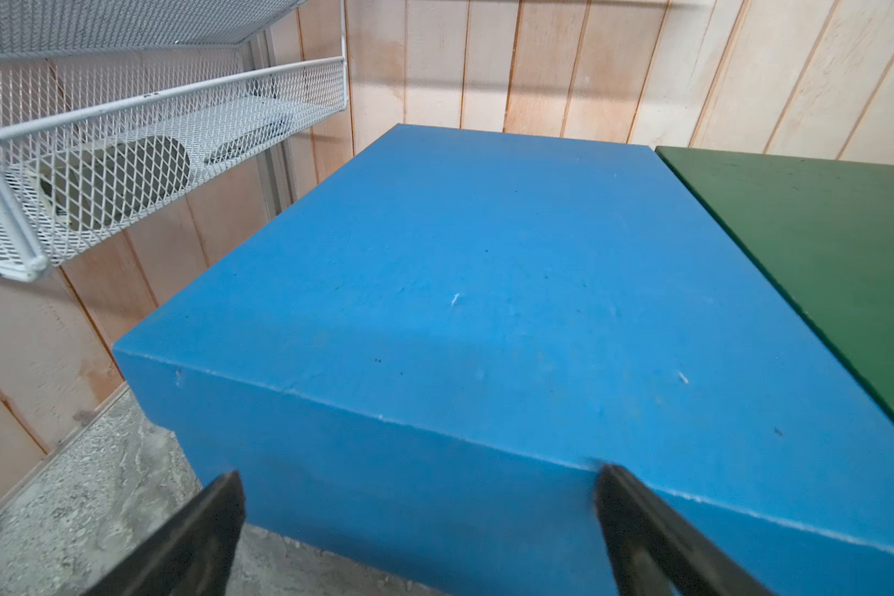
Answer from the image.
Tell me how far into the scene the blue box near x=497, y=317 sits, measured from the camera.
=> 14.0 centimetres
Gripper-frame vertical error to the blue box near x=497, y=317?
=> Up 1.1 centimetres
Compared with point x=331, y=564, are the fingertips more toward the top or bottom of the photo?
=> Top
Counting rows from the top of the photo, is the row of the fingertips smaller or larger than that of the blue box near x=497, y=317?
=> Larger
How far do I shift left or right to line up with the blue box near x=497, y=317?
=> Right 2.9 centimetres
